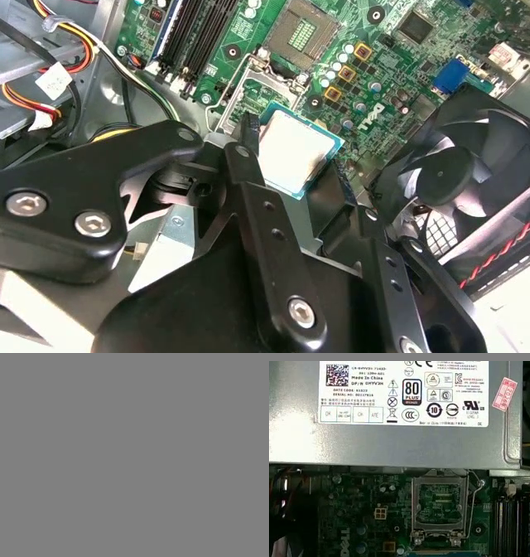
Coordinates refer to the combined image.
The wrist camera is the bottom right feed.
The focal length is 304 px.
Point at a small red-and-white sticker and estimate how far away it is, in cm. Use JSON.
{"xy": [509, 393], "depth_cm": 14.1}
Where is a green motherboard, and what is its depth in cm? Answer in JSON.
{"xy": [350, 534], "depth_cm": 27.5}
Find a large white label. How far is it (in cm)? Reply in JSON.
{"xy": [404, 381], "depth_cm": 13.9}
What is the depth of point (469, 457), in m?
0.139
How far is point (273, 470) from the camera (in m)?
0.208
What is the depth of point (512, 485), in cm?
26.5
